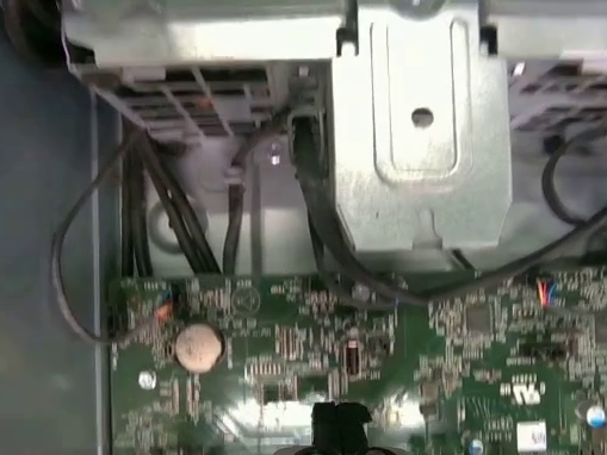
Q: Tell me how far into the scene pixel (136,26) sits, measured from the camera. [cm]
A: 13.1 centimeters.
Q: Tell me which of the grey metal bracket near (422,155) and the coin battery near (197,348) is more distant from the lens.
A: The coin battery.
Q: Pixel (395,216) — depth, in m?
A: 0.127 meters.
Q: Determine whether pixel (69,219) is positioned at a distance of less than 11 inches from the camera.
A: Yes.
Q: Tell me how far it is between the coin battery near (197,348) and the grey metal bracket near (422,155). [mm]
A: 127 millimeters.
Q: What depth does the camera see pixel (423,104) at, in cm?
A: 12.8 centimeters.
